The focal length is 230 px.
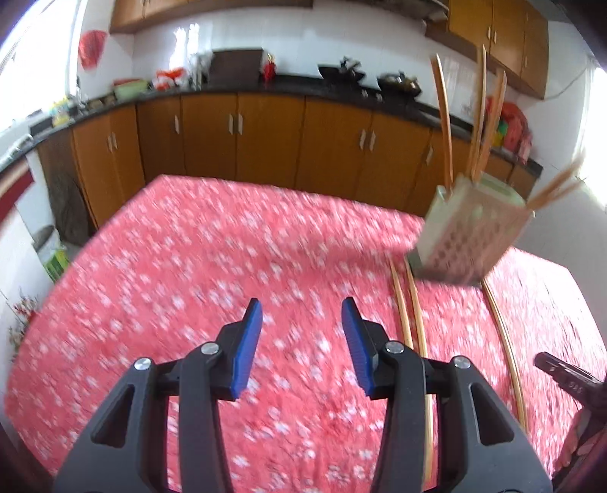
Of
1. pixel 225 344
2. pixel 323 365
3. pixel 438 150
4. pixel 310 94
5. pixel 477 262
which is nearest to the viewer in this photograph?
pixel 225 344

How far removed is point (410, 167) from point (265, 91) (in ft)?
3.19

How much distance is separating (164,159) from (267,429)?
1.69 metres

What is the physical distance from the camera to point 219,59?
1.27 metres

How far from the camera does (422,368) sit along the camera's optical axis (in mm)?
62

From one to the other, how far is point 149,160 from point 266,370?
5.730ft

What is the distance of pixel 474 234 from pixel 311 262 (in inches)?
7.85

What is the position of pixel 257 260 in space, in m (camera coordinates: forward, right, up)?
(0.263, -0.052, -0.015)

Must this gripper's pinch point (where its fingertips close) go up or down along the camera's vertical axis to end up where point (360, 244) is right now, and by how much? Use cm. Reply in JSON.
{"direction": "up", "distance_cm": 4.0}

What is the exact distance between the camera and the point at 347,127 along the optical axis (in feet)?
3.85

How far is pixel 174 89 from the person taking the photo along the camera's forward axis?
1176 millimetres

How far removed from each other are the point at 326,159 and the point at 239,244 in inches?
46.26

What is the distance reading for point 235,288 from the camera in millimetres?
229

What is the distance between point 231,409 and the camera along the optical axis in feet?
0.46

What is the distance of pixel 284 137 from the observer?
1235mm

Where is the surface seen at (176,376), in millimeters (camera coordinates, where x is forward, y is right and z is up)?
(65, -45, -46)

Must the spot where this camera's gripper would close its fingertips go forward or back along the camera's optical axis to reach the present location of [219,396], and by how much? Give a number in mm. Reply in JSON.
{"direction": "back", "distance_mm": 70}

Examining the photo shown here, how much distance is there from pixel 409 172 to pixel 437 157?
0.22m

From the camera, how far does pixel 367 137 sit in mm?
1197

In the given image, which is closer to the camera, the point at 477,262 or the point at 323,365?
the point at 323,365

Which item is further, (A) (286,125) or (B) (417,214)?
(B) (417,214)

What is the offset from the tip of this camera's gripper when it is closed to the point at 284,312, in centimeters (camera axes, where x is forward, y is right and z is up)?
(8.6, -1.7, -2.7)

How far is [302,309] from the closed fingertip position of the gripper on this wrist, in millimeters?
94

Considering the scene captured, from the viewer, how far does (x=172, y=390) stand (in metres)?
0.06

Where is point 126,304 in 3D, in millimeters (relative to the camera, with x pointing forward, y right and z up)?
(185, -182, -59)

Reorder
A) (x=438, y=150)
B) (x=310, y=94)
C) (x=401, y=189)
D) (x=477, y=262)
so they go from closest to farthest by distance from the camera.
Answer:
(x=477, y=262) → (x=310, y=94) → (x=438, y=150) → (x=401, y=189)
